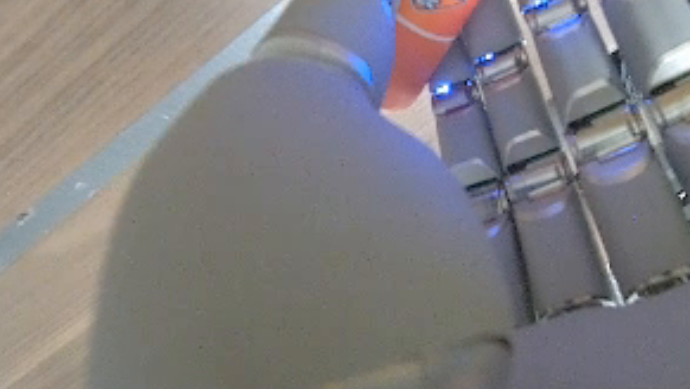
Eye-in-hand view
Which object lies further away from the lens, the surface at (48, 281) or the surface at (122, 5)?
The surface at (48, 281).
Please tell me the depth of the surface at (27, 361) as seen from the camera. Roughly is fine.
389 millimeters.
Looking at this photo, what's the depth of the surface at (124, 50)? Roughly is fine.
216 millimeters.
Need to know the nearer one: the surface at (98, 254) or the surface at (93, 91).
The surface at (93, 91).
